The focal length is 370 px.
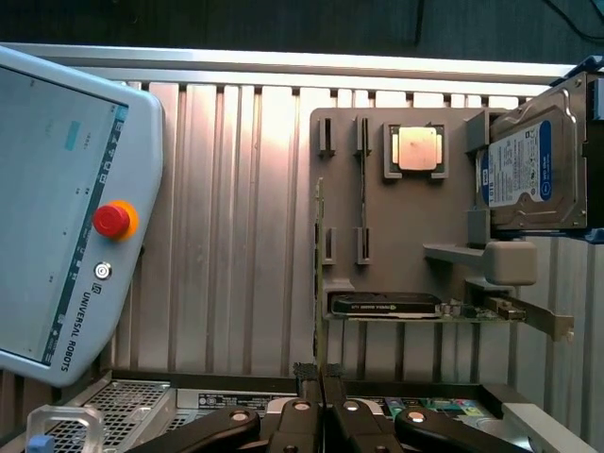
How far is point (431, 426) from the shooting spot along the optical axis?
3.71 inches

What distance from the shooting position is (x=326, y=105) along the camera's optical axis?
38.9 cm

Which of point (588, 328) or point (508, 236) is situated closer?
point (508, 236)

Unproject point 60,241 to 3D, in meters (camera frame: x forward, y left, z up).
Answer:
(0.355, 0.232, -0.010)

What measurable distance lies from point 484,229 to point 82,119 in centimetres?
39.5

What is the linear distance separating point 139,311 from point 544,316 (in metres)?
0.369

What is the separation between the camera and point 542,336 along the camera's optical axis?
390 mm

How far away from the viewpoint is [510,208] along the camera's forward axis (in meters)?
0.313

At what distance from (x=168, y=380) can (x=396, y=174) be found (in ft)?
1.022

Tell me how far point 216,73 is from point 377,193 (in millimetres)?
211

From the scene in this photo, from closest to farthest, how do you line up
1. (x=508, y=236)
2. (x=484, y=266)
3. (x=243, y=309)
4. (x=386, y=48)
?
1. (x=484, y=266)
2. (x=508, y=236)
3. (x=243, y=309)
4. (x=386, y=48)

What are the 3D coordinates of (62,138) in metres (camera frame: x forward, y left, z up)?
(0.353, 0.229, 0.089)

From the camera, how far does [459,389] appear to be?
1.217 feet

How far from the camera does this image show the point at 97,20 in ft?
4.043

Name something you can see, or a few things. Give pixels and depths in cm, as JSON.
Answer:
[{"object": "blue-white label", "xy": [528, 169], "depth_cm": 28.7}, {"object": "square metal-topped processor", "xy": [417, 149], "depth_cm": 36.7}]

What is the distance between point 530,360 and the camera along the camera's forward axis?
1.278ft

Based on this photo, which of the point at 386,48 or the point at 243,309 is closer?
the point at 243,309

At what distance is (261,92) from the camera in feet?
1.294
